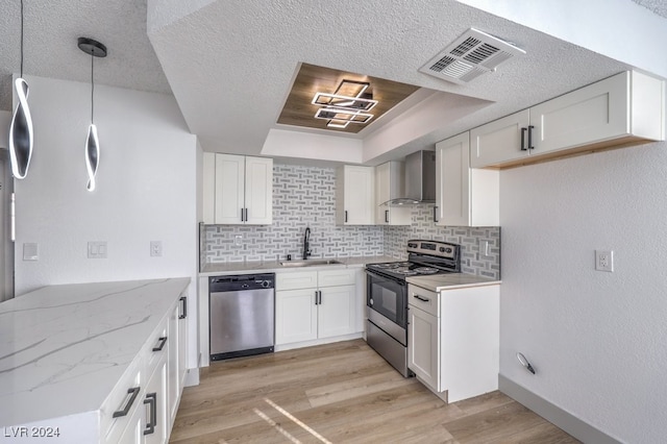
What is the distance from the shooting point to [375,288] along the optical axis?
3.13m

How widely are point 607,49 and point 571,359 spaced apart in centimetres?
185

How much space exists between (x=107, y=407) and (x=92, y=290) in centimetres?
157

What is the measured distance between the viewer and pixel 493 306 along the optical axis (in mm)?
2402

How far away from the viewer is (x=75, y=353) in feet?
3.36

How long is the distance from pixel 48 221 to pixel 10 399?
6.25ft

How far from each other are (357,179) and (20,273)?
10.5ft

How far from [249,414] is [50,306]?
4.72 ft

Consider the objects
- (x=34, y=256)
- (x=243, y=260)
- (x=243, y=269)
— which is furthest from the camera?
(x=243, y=260)

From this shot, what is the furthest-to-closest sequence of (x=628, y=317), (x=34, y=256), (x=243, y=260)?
(x=243, y=260) > (x=34, y=256) > (x=628, y=317)

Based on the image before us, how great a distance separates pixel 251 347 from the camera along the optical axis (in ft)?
9.73

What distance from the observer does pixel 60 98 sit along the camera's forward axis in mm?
2133

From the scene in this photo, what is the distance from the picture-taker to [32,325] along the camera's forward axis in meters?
1.29

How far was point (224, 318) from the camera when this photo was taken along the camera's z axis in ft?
9.33

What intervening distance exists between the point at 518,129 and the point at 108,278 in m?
3.19

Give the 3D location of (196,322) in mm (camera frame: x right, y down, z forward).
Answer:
(-1209, 887, 2512)

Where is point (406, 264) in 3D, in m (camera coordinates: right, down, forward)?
(0.87, 0.50, 3.36)

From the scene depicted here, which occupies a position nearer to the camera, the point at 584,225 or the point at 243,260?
the point at 584,225

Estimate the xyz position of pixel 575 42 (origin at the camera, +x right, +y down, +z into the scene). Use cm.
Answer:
(105, -78, 123)

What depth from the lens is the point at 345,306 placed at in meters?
3.36

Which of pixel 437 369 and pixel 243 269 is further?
pixel 243 269

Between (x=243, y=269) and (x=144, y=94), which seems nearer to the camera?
(x=144, y=94)

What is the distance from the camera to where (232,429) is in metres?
1.94
